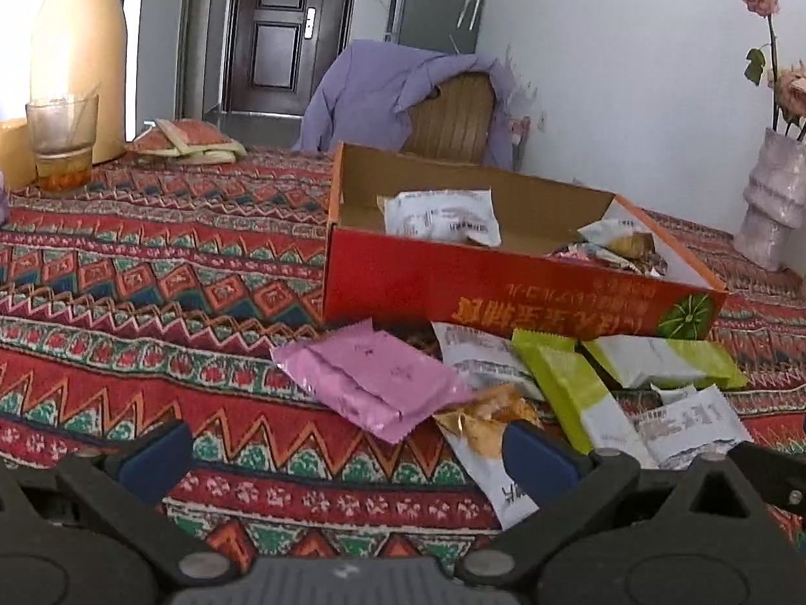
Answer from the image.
1. In the picture, would the white packet near (441, 215) be moved right or left to get to the yellow flask?
left
2. On screen, must the open cardboard box near (516, 288) move down or up to reach the yellow flask?
up
3. Going by the photo, to move the pink packet near (369, 376) to where the yellow flask is, would you go right or left?
left
4. Against the white packet near (441, 215), is the orange-and-white packet near (490, 432) down or up in the picture?
down
5. To reach where the open cardboard box near (516, 288) sits, must the yellow flask move closer to the camera or farther from the camera?
closer
6. Tell me whether the yellow flask has to head closer to the camera or farther from the camera to reach the pink packet near (369, 376).
closer
7. Considering only the image's vertical axis, to reach the white packet near (441, 215), which way does the pink packet near (369, 376) need to move?
up
